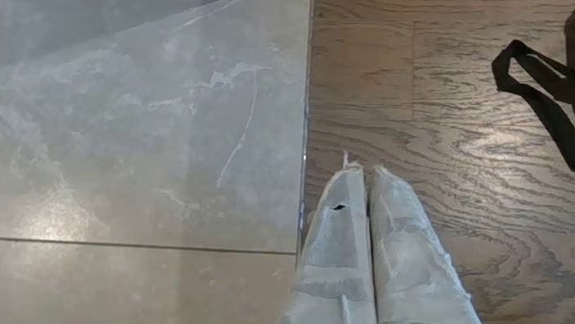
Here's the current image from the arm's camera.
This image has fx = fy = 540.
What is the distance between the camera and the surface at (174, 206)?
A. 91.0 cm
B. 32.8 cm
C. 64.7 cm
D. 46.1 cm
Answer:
C
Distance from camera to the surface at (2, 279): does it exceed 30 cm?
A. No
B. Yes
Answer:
B
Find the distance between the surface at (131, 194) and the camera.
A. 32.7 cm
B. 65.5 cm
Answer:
B
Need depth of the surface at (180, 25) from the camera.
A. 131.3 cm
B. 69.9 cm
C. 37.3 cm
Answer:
B
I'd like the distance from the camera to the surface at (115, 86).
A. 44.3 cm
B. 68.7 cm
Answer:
B
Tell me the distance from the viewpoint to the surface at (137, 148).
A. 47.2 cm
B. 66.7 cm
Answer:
B
